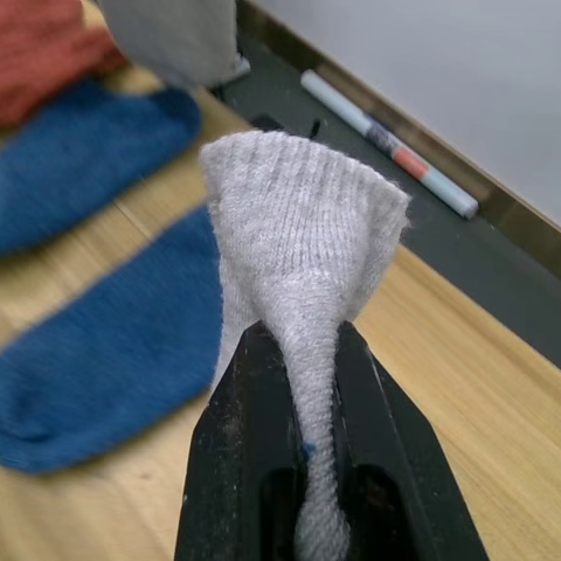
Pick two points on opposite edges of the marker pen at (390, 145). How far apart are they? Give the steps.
Actual size ≈ 58.2 cm
Endpoints: (301, 74), (475, 213)
Apparent size = sqrt((475 - 301)^2 + (213 - 74)^2) = 223 px
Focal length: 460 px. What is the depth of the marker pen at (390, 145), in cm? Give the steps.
Depth = focal length * actual size / apparent size = 460 * 58.2 / 223 = 120.1 cm
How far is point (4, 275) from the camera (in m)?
0.253
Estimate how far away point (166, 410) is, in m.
0.210
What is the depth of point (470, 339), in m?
0.242
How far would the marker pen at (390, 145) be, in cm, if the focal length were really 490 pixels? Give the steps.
Depth = focal length * actual size / apparent size = 490 * 58.2 / 223 = 127.9 cm
